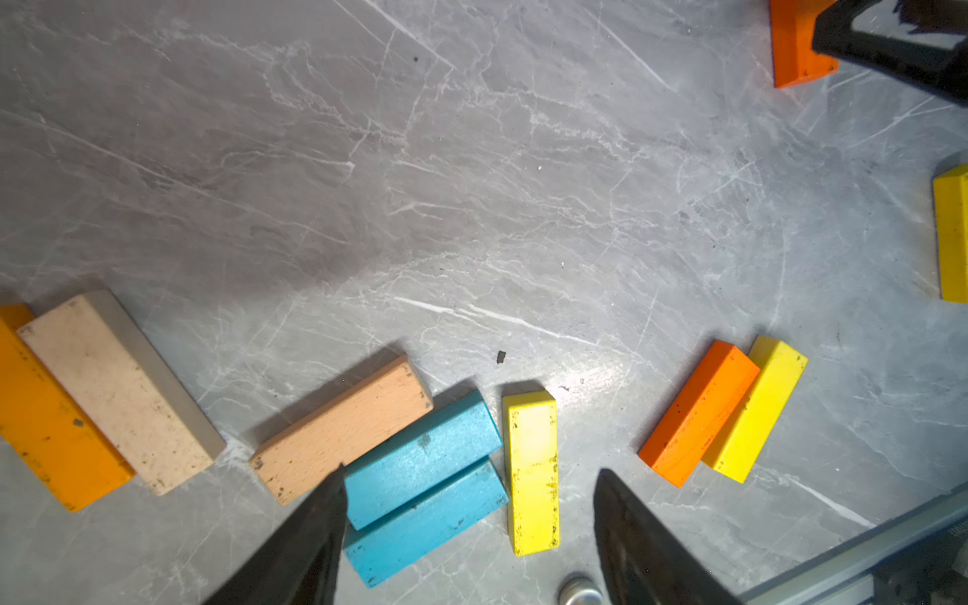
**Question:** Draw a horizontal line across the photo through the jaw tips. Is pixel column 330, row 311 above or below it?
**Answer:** above

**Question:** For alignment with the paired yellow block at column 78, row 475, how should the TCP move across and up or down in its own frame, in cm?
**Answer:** 17.7 left and 4.7 down

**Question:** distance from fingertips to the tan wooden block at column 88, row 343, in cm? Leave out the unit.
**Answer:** 17.6

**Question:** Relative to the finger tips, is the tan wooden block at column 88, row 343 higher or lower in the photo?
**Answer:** higher

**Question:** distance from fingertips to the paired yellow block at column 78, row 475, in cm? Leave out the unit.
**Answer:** 18.8

